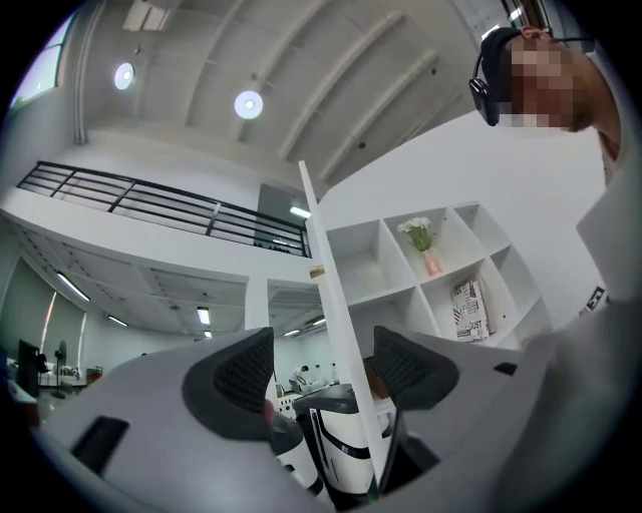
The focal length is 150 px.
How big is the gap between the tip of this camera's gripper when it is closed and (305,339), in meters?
5.99

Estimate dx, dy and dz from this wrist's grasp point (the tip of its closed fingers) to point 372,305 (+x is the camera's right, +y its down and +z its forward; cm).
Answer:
(17.5, 13.3, 41.6)

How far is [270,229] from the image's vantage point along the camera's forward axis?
2590 mm

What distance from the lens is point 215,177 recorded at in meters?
2.41

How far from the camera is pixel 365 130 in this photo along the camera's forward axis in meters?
3.57

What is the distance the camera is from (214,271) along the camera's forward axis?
56.82 inches

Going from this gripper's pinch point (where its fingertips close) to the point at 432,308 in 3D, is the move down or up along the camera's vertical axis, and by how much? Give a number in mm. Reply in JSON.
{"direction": "down", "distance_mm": 202}

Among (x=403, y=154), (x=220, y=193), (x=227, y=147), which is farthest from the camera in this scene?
(x=227, y=147)

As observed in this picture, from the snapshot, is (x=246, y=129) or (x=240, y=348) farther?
(x=246, y=129)

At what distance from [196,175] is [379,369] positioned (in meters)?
3.51

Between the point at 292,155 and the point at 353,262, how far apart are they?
14.997 ft

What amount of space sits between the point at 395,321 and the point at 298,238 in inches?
99.79

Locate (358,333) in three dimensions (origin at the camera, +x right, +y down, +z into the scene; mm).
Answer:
(149, 330, 584)

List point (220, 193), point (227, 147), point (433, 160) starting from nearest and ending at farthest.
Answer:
1. point (433, 160)
2. point (220, 193)
3. point (227, 147)

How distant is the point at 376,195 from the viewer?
1499mm

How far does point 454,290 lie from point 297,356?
5766 millimetres

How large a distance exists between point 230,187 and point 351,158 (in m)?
3.63

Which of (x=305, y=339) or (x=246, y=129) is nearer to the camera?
(x=246, y=129)

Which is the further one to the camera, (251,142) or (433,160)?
(251,142)

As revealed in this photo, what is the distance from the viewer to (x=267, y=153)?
12.191ft

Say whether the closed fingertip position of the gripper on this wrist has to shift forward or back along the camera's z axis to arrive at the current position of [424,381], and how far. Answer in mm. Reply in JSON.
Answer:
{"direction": "back", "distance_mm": 67}

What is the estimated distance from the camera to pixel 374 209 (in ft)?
4.78

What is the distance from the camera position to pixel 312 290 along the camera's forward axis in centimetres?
231.8

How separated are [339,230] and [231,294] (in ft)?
8.43

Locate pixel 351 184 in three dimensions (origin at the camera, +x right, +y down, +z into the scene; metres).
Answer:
(0.401, -0.978, 1.987)

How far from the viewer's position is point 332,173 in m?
4.59

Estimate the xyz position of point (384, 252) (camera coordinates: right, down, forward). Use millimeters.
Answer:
(274, -7, 644)
